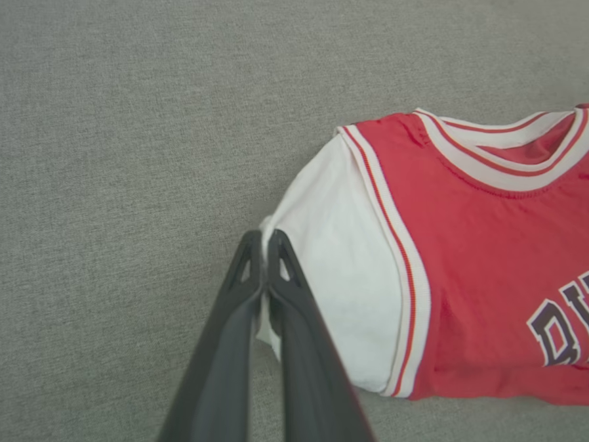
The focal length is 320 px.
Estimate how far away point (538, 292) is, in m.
0.187
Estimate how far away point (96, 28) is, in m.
0.228
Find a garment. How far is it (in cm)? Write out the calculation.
Position in the image: (492, 230)
Opposite edges: (463, 122), (473, 395)
Apparent span = √((473 − 463)² + (395 − 122)²) = 273 px
Actual span ≈ 18.7 cm
Distance from the camera = focal length × actual span ÷ apparent span = 320 × 18.7 ÷ 273 = 21.9 cm
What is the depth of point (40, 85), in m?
0.206
